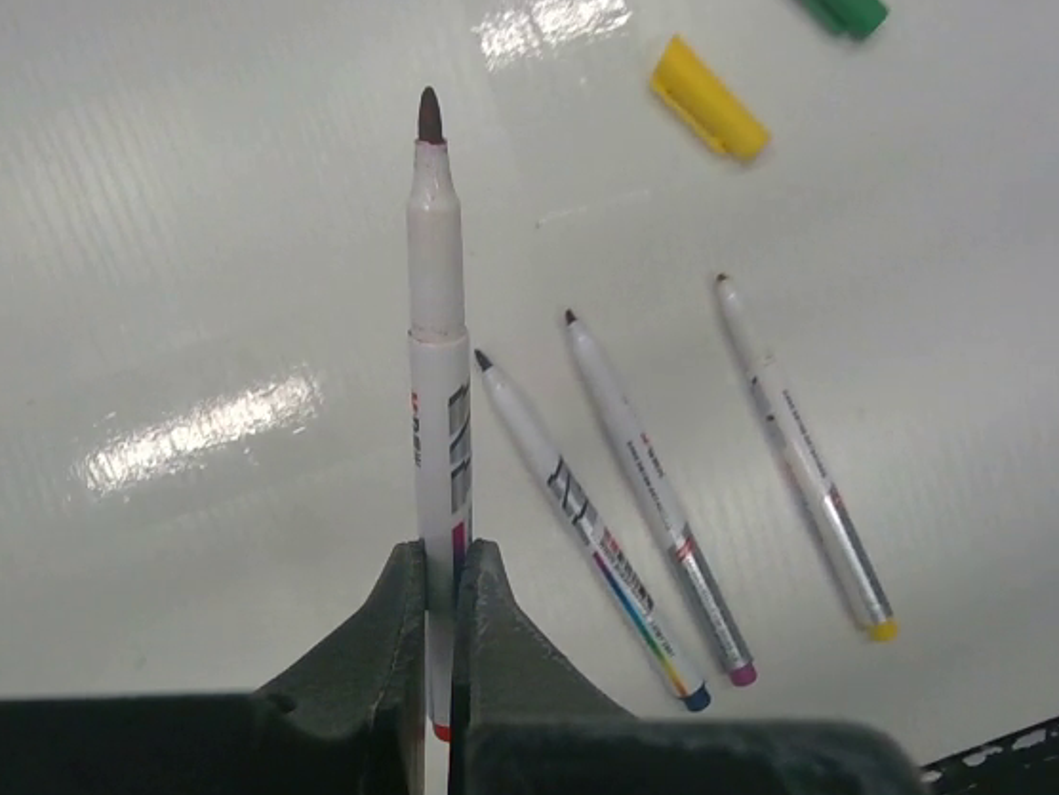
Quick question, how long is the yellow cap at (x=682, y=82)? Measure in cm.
4.0cm.
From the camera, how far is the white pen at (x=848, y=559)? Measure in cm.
23.7cm.
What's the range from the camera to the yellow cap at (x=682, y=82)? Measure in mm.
217mm.
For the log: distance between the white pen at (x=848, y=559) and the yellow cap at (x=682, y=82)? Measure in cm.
15.7cm.
